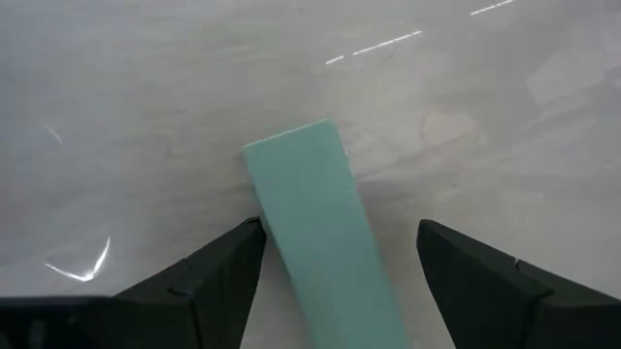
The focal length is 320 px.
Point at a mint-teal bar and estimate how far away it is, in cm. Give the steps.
Position in the image: (298, 161)
Edge pixels: (284, 260), (370, 231)
Span in pixels = sqrt((370 - 284)^2 + (260 - 231)^2) = 91 px
True span ≈ 2.8 cm
Depth = focal length * true span / span in pixels = 320 * 2.8 / 91 = 9.8 cm
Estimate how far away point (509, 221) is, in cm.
11.9
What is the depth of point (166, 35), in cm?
10.0
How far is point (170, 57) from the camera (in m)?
0.101
